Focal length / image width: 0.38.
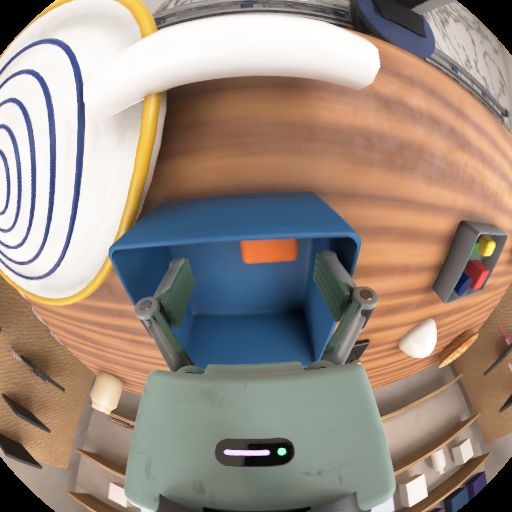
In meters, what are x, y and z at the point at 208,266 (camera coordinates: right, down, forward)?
(-0.052, 0.012, 0.212)

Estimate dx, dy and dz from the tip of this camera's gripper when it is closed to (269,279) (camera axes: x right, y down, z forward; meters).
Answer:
(0.017, 0.017, 0.087)

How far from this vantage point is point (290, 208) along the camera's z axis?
0.130 m

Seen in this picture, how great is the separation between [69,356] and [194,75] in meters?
2.127

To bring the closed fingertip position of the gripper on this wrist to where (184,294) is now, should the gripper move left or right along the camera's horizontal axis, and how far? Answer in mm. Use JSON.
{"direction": "left", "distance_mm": 45}

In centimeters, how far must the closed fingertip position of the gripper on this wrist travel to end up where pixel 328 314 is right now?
7.6

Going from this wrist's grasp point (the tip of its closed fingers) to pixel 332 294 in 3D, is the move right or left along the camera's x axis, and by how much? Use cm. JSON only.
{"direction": "right", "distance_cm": 4.6}

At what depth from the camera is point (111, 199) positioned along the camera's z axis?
0.162 metres

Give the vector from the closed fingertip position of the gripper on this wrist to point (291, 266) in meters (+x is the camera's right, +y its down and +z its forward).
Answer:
(0.040, 0.002, 0.077)

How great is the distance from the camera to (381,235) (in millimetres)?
199

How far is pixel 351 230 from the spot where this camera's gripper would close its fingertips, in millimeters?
70

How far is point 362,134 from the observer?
14.0cm

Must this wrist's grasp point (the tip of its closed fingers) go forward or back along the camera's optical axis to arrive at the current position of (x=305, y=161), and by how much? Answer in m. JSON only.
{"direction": "forward", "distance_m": 0.022}

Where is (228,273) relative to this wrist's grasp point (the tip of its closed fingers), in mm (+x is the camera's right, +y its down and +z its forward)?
(-29, 10, 81)

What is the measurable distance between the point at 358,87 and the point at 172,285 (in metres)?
0.173

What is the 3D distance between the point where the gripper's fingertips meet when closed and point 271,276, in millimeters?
87

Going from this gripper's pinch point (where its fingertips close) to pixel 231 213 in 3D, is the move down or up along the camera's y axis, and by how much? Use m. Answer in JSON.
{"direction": "up", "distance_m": 0.037}

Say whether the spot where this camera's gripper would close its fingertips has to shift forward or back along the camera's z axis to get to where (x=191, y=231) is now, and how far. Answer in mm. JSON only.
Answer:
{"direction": "back", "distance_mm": 30}

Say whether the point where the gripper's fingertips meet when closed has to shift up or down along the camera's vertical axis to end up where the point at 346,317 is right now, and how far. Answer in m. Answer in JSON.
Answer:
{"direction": "down", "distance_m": 0.019}

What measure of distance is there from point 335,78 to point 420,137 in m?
0.146
